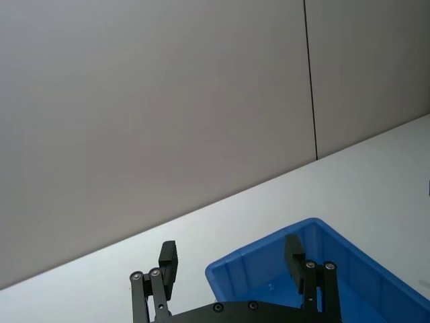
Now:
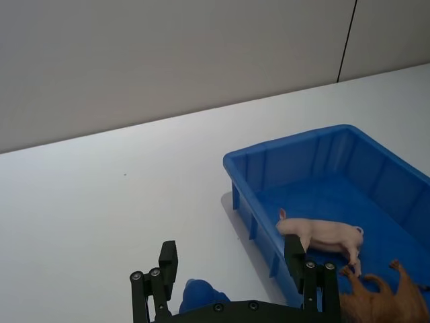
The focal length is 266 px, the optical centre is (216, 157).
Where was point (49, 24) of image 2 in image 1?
[62, 168]
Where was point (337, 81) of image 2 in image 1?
[316, 158]
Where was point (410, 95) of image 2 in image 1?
[384, 162]
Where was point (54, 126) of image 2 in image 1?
[69, 245]
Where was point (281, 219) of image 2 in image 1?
hidden
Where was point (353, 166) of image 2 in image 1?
[328, 255]
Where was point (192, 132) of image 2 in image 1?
[188, 233]
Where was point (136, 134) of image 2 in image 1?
[139, 242]
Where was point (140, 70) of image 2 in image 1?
[138, 186]
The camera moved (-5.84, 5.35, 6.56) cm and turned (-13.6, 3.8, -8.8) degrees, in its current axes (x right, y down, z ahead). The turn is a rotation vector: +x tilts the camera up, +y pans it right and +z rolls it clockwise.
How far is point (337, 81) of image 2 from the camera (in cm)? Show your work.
Match in image 1: (316, 158)
Lens distortion: small
Corrected for the turn = (316, 158) rotated by (13.6, -3.8, 8.8) degrees = (302, 109)
Disparity in x = 302 - 337 = -35 px
Pixels from centre = 302 - 216 = 86 px
Depth = (focal length * move right - pixels from centre * move ahead) / disparity = (266 * (-5.84) - 86 * 6.56) / (-35) = (-1553.44 - 564.16) / (-35) = -2117.6 / (-35) = 60.5 cm
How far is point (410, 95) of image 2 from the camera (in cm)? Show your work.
Match in image 1: (384, 162)
Lens distortion: small
Corrected for the turn = (384, 162) rotated by (13.6, -3.8, 8.8) degrees = (364, 123)
Disparity in x = 364 - 410 = -46 px
Pixels from centre = 364 - 216 = 148 px
Depth = (focal length * move right - pixels from centre * move ahead) / disparity = (266 * (-5.84) - 148 * 6.56) / (-46) = (-1553.44 - 970.88) / (-46) = -2524.32 / (-46) = 54.9 cm
